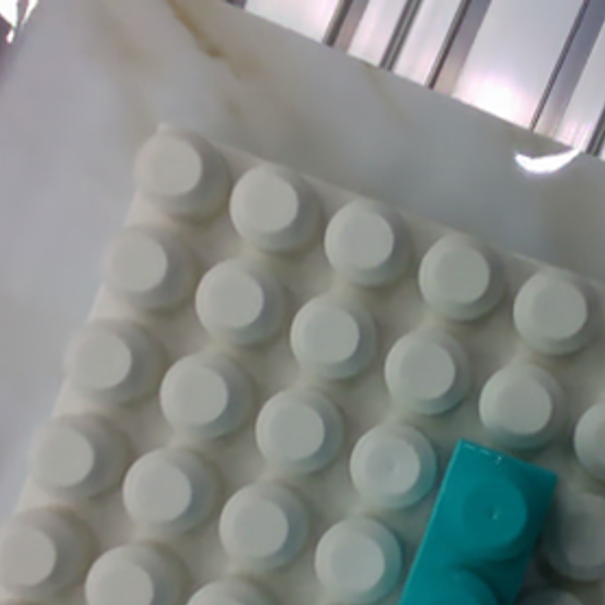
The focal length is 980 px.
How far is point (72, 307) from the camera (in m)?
0.35
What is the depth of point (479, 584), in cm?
27.7
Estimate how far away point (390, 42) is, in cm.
35.5
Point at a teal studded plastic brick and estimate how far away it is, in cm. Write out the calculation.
Position in the image: (497, 488)
Edges: (425, 536), (523, 572)
Size in pixels = √((523 − 425)² + (572 − 536)²) = 104 px
Actual size ≈ 3.0 cm
Distance = focal length × actual size ÷ size in pixels = 980 × 3.0 ÷ 104 = 28.3 cm
